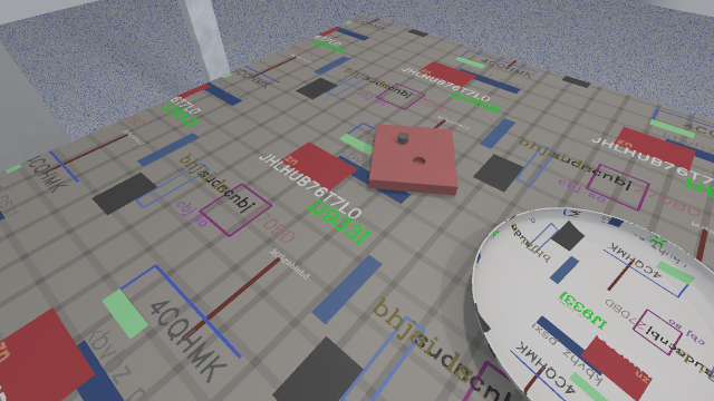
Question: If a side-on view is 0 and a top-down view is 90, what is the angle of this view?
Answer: 47°

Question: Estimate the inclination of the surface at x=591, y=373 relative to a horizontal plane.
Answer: 0°

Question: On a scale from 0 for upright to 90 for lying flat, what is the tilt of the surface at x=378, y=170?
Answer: 90°

